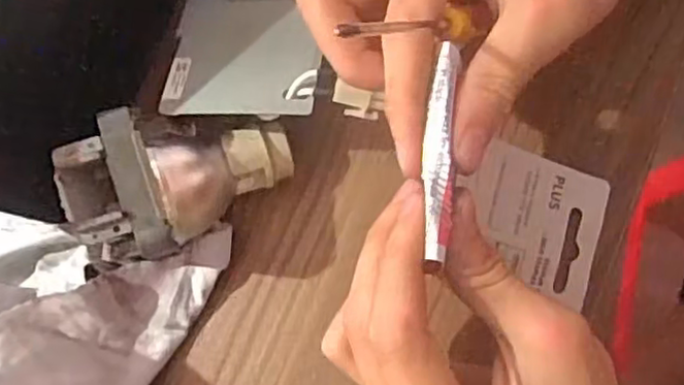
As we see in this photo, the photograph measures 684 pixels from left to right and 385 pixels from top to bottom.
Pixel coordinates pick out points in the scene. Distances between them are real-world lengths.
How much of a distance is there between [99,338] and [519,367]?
181 mm

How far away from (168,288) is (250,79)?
0.100m

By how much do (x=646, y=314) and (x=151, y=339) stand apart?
1.352ft

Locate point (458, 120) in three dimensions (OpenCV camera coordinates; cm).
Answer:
(3.7, -2.3, 21.9)

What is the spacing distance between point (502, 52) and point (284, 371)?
17.0cm

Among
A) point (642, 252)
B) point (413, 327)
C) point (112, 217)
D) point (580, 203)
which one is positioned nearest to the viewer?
point (413, 327)

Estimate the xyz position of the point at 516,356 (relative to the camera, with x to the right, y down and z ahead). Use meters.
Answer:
(0.056, 0.052, 0.218)

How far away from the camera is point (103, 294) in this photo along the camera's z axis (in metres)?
0.305

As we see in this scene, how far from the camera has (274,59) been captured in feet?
0.979

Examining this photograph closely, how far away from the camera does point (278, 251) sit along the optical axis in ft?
1.051

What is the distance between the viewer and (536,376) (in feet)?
0.705

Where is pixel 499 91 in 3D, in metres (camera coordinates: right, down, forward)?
(0.051, -0.033, 0.222)

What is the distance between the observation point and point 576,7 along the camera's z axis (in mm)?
224

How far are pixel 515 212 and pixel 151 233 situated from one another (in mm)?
146

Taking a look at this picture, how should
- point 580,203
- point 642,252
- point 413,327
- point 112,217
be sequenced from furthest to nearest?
point 642,252 → point 580,203 → point 112,217 → point 413,327

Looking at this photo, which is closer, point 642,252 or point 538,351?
point 538,351

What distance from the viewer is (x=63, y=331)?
298 mm

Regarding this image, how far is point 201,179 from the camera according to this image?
11.77 inches

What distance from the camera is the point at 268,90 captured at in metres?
0.290

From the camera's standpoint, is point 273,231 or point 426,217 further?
point 273,231

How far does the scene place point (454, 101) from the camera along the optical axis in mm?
220

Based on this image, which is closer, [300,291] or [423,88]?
[423,88]
